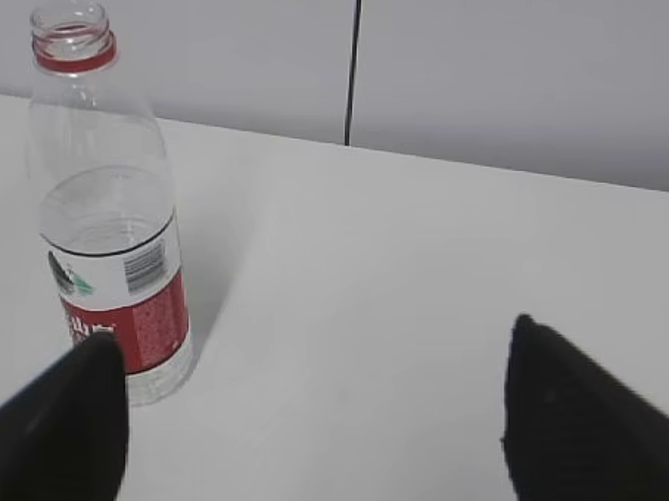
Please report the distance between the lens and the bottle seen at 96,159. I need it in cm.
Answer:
30.8 cm, roughly.
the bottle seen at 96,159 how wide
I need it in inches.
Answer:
I'd estimate 2.4 in.
